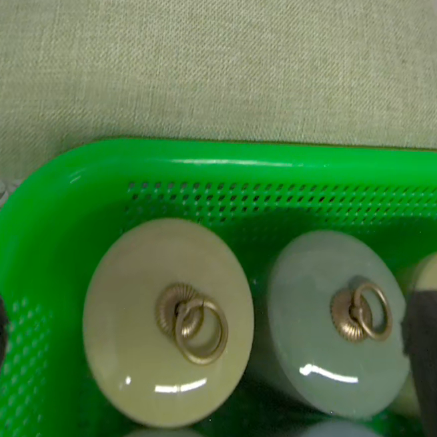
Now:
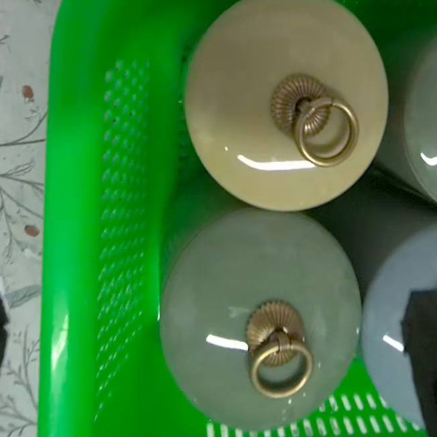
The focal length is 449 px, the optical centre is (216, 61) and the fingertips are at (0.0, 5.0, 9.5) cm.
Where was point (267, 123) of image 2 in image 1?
[153, 331]
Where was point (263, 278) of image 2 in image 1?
out of view
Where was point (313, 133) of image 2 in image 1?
[192, 336]
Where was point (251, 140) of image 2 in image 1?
[143, 355]
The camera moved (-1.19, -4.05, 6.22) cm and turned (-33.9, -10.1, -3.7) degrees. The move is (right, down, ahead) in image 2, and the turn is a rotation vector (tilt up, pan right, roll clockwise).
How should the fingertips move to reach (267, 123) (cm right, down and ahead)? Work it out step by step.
In image 1: (153, 331)
Lens distortion: small, but non-square pixels can throw off triangulation
Depth by eye ≈ 16.3 cm
Right of the camera ≈ 1.9 cm
Down from the camera ≈ 2.1 cm
From the fingertips = (right, down, depth) − fingertips = (1.9, 2.1, 16.3) − (0.0, 5.0, 9.5) = (1.9, -2.9, 6.8) cm
Between the fingers? no
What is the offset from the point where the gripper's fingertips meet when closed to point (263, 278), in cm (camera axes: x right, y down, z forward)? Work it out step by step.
In image 1: out of view, so can't triangulate
Depth by eye ≈ 16.6 cm
Right of the camera ≈ 1.8 cm
Down from the camera ≈ 7.6 cm
From the fingertips = (right, down, depth) − fingertips = (1.8, 7.6, 16.6) − (0.0, 5.0, 9.5) = (1.8, 2.6, 7.1) cm
Between the fingers? no
